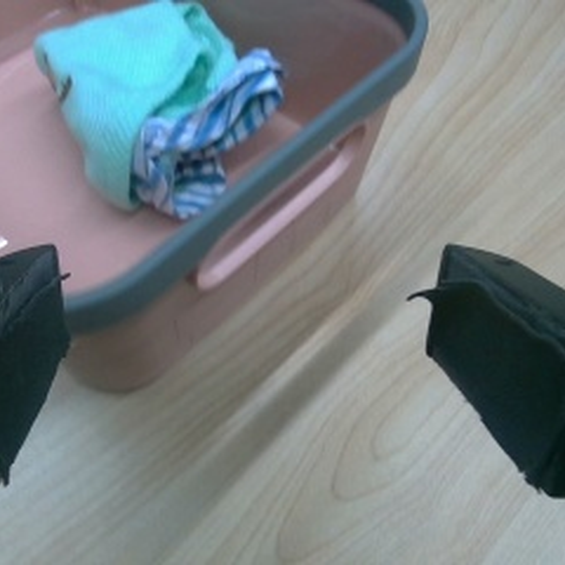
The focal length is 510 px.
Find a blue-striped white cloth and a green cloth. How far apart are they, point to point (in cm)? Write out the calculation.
Blue-striped white cloth: pixel (180, 147), depth ≈ 20.9 cm
Green cloth: pixel (147, 57), depth ≈ 24.5 cm
Gap across the image ≈ 5.6 cm
Depth gap = 24.5 − 20.9 = 3.6 cm
Total distance = √(gap across the image² + depth gap²) = √(5.6² + 3.6²) = 6.7 cm
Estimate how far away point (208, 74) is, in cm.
23.6
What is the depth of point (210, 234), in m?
0.145
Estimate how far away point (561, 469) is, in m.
0.073
